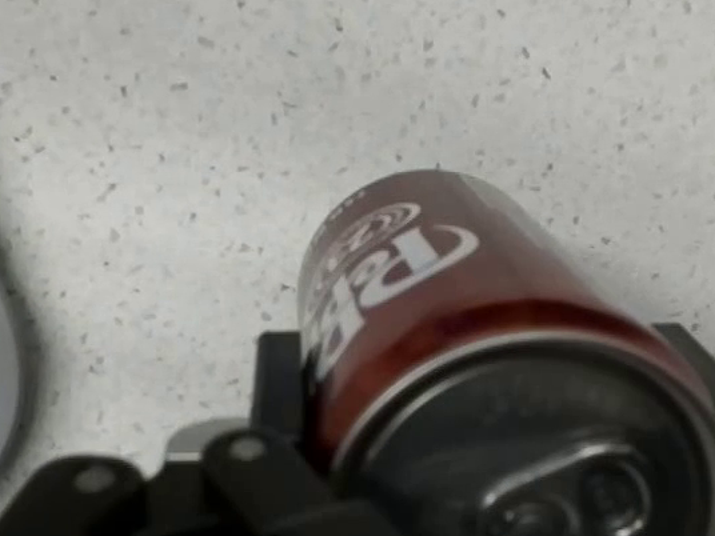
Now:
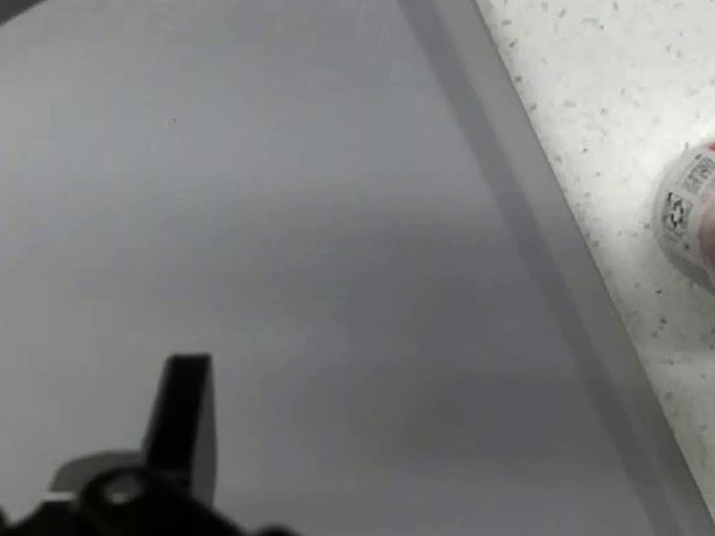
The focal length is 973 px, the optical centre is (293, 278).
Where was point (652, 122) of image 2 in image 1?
out of view
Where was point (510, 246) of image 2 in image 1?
out of view
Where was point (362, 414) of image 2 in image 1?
out of view
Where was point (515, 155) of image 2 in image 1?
out of view
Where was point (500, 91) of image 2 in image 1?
out of view
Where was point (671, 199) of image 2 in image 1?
out of view
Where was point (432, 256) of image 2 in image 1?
out of view
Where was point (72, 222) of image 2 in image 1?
out of view
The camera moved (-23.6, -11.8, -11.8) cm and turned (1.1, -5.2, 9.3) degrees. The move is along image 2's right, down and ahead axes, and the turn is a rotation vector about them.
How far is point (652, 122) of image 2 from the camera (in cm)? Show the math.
Same point in image 1: out of view, so can't triangulate
Estimated depth ≈ 34.3 cm
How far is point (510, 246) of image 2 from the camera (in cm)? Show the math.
Same point in image 1: out of view, so can't triangulate
Estimated depth ≈ 35.2 cm
